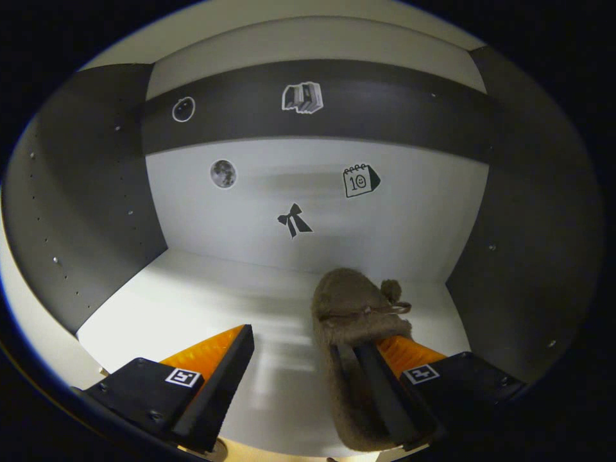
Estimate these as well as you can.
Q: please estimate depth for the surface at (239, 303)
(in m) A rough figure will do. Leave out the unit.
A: 0.24
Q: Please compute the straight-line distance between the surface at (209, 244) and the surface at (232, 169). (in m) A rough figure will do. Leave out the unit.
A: 0.15
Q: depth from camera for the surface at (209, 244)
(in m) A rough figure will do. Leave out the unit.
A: 0.31
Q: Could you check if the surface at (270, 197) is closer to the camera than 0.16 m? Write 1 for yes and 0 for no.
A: 0
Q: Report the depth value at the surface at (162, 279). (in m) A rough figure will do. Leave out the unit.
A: 0.26
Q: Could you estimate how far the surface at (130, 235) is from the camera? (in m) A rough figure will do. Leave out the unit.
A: 0.24
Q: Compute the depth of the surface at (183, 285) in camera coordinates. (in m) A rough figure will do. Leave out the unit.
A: 0.25
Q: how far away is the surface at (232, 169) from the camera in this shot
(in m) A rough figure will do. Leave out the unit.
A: 0.24
